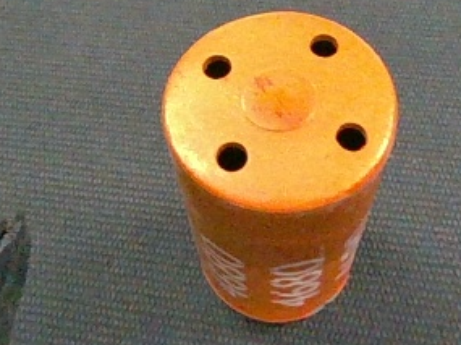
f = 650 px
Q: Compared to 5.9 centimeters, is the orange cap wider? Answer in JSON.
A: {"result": false}
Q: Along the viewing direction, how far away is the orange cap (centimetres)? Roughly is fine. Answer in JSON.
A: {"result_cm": 13}
